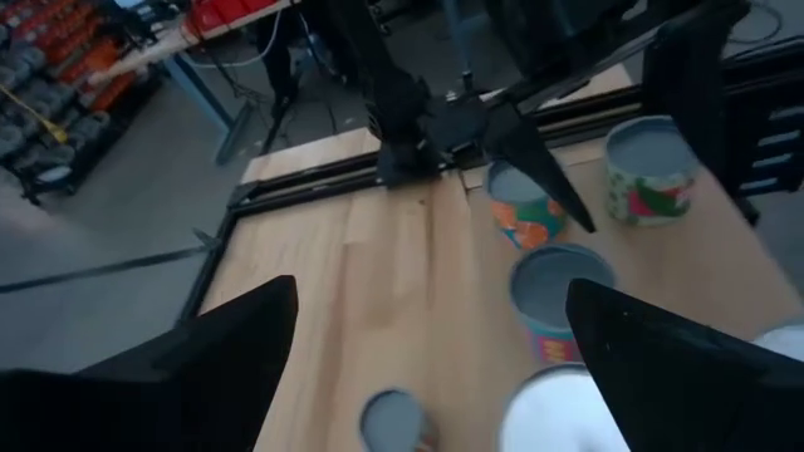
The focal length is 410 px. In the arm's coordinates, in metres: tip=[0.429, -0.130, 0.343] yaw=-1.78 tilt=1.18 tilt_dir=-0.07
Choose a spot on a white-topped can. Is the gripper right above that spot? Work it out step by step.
White-topped can: at (567, 408)
Where the gripper would land: (505, 432)
Gap right in the picture ≈ 0.028 m
Gap up in the picture ≈ 0.006 m
Picture right, in the arm's axes = (cos(yaw), sin(yaw)) = (cos(-1.78), sin(-1.78)) = (-0.208, -0.978)
Picture up, in the arm's axes = (-sin(yaw), cos(yaw)) = (0.978, -0.208)
Move = gap right * picture right + gap up * picture up = 0.028 * (-0.208, -0.978) + 0.006 * (0.978, -0.208) = (0.000, -0.029) m
New position = tip + move = (0.429, -0.130) + (0.000, -0.029) = (0.429, -0.159) m
Length of the move = sqrt(0.000^2 + (-0.029)^2) = 0.029 m
Lined up (within 0.02 m)? 0.029 >= 0.02, so no
